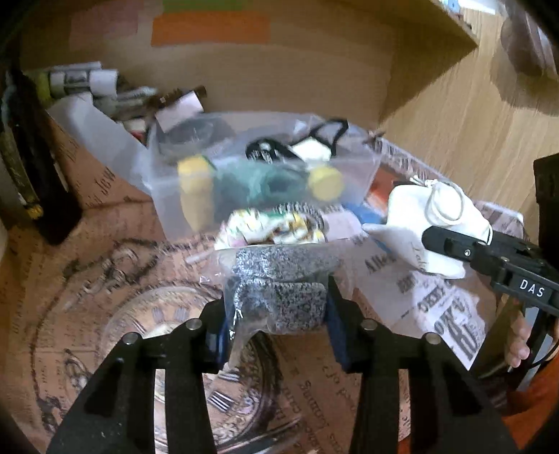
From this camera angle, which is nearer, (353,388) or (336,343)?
(336,343)

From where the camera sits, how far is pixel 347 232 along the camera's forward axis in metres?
0.244

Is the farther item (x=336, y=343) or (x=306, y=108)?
(x=306, y=108)

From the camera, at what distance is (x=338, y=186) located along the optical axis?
255 millimetres

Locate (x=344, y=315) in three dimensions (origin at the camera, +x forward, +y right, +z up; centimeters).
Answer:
(8.4, 2.7, -3.6)

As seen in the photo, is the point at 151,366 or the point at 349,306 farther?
the point at 349,306

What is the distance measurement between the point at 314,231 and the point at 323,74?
0.378 metres

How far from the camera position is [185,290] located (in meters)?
0.165

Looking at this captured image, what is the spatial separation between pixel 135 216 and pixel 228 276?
0.634 ft

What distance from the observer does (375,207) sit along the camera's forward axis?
299mm

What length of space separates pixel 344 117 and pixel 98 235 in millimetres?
523

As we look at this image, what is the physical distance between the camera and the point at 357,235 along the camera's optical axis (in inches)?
9.62

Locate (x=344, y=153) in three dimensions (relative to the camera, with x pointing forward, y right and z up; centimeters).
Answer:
(29.6, 9.2, 10.5)

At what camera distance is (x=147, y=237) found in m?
0.199

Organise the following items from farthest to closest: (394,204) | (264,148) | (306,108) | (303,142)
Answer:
(306,108), (303,142), (264,148), (394,204)

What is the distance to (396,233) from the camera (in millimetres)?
146

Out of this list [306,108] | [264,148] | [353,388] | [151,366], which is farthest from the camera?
[306,108]

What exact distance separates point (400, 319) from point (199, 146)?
1.118ft

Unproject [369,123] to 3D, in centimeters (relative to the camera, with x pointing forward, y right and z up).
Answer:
(49.1, 23.1, 26.5)

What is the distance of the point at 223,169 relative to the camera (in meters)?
0.169

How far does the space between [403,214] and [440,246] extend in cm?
3.8

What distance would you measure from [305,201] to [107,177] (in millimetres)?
231

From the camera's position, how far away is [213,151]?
1.049ft
